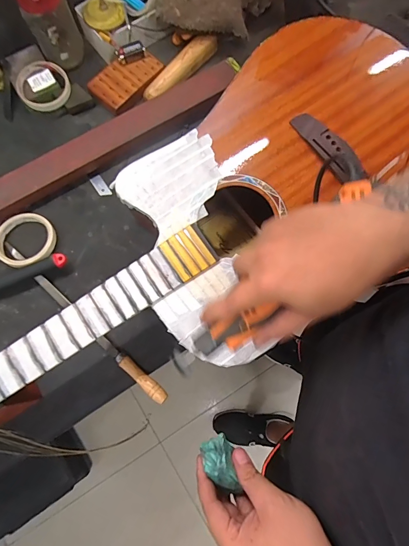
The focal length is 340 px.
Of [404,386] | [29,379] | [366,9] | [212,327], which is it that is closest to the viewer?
[404,386]

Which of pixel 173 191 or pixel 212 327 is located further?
pixel 173 191

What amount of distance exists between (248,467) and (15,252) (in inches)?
17.80

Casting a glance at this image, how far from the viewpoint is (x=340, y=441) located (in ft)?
0.873

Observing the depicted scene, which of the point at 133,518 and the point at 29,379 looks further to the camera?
the point at 133,518

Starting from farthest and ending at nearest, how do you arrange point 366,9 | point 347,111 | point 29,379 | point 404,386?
point 366,9, point 347,111, point 29,379, point 404,386

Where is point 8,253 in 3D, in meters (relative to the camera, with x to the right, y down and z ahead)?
(-0.309, -0.030, 0.534)

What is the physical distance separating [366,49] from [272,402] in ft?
3.421

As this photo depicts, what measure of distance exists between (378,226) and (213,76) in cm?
46.6

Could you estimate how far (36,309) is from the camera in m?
0.516

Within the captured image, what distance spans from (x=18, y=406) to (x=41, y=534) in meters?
0.920

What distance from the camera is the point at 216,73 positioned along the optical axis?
57.8cm

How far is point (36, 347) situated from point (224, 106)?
392mm

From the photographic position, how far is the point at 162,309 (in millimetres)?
407

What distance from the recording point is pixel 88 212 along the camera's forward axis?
1.816 ft

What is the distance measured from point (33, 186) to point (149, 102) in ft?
0.778

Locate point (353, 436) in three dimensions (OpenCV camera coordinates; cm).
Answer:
(11.2, 12.3, 25.3)

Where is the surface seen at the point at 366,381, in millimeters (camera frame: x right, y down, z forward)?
(127, 85, 265)

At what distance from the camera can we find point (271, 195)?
0.434m

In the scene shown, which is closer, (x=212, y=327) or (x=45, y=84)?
(x=212, y=327)

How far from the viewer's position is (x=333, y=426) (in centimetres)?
28.1

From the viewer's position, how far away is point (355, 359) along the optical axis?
0.289 m

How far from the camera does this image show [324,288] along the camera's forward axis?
25.2 centimetres
